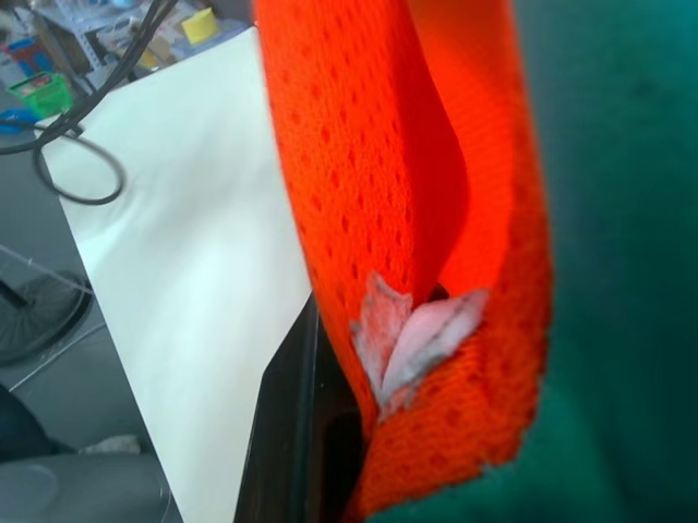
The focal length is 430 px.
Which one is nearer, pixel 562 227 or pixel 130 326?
pixel 562 227

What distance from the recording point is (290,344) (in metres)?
0.064

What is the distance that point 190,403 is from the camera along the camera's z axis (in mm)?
252

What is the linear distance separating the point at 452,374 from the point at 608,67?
0.139 feet

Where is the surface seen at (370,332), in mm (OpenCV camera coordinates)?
(4, 10, 63)

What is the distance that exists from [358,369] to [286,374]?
10 millimetres

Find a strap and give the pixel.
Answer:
(414, 219)

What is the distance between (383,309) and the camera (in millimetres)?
63

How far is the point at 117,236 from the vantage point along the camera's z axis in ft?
1.264

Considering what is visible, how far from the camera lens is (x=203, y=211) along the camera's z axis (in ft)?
1.241

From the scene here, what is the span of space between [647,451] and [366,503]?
0.034 meters

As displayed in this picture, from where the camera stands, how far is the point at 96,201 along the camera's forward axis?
1.412 feet

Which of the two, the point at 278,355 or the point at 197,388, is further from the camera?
the point at 197,388

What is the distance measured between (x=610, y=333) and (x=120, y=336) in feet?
1.047

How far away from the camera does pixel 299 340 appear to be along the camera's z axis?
6.3 centimetres

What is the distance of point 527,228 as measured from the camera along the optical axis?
0.198 feet

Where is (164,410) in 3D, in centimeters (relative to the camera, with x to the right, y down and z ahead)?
(-10.6, 8.8, 25.3)

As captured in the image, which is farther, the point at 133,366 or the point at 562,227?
the point at 133,366
